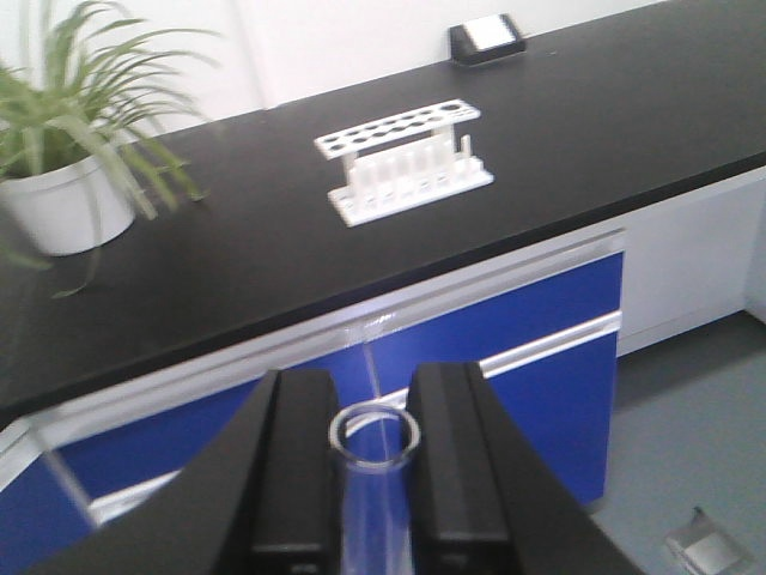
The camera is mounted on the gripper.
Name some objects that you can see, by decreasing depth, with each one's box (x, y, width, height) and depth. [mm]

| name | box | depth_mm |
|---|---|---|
| white test tube rack | [315, 99, 178, 127] | 809 |
| green potted plant | [0, 0, 203, 255] | 784 |

